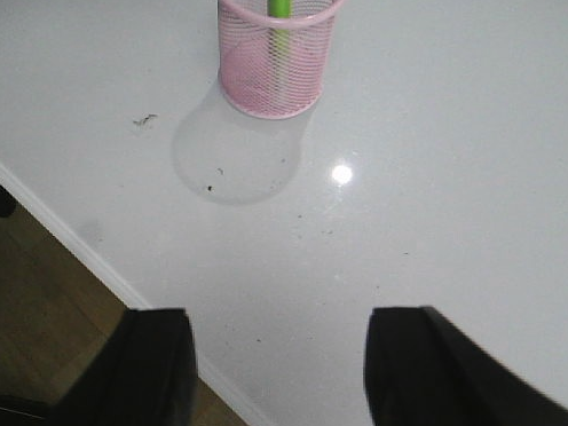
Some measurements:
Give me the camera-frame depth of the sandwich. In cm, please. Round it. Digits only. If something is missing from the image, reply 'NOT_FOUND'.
NOT_FOUND

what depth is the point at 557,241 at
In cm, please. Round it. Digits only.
39

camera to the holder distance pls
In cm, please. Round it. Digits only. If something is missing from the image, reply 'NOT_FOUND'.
37

